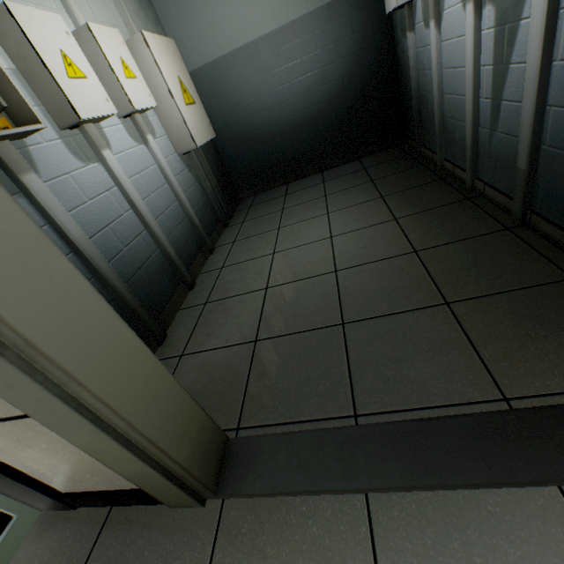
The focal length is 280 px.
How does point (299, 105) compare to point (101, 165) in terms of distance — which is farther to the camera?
point (299, 105)

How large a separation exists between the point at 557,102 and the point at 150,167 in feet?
8.26

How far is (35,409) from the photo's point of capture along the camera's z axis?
682 mm

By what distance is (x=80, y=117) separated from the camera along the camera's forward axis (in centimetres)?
156

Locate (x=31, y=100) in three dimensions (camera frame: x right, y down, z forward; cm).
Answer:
(-132, -95, 148)

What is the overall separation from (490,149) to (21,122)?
259 cm

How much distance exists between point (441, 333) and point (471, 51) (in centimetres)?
167

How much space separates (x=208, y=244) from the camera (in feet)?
9.36

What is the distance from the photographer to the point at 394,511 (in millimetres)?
818

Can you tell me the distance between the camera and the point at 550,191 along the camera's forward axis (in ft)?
4.47

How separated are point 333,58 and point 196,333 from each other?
336 cm

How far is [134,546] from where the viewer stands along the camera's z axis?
982 mm

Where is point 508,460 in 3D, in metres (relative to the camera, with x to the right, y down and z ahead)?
(0.64, 0.51, 0.80)

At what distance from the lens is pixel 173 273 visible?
7.45ft

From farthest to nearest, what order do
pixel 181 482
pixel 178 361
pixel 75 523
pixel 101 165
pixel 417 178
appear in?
pixel 417 178 > pixel 101 165 > pixel 178 361 > pixel 75 523 > pixel 181 482

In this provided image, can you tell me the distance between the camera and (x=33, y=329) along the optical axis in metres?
0.58

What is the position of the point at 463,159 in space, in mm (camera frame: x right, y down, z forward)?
(1396, -941, 2174)

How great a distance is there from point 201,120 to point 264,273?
1929 mm

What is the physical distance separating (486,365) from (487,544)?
55cm

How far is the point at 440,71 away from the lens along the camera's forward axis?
2156 millimetres

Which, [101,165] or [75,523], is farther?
[101,165]

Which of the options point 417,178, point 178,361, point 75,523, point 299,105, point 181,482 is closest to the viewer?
point 181,482

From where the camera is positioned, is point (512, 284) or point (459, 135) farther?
point (459, 135)
